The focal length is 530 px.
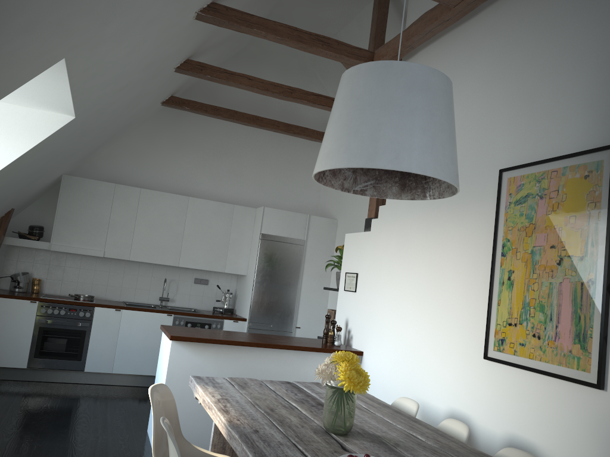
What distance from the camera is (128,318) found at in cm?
617

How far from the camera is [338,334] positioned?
4.84 metres

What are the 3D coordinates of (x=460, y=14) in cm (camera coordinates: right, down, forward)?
(112, -154, 379)

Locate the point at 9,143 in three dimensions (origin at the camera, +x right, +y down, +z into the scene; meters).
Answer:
(-2.40, -0.69, 4.28)

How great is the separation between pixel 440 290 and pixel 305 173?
4.41 meters

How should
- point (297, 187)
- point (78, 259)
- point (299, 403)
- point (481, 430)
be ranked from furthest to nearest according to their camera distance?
1. point (297, 187)
2. point (78, 259)
3. point (481, 430)
4. point (299, 403)

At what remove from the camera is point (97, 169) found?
22.4 feet

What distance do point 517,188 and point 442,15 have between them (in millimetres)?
1510

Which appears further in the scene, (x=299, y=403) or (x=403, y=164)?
(x=299, y=403)

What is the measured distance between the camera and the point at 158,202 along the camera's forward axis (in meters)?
6.64

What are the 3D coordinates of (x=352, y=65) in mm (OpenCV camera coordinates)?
(442, -1509, 4874)

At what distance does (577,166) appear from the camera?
2773 millimetres

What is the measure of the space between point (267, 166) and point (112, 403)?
150 inches

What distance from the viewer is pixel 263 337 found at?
4752 mm

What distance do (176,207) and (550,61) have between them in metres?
4.79

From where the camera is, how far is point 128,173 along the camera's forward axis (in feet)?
22.9

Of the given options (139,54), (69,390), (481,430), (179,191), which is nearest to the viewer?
(481,430)

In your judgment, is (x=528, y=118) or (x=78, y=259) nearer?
(x=528, y=118)

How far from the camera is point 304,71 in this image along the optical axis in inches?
313

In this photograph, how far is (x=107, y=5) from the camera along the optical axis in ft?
9.57

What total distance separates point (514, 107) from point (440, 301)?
1.39 m

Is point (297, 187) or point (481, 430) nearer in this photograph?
point (481, 430)

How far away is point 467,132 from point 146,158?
466 cm
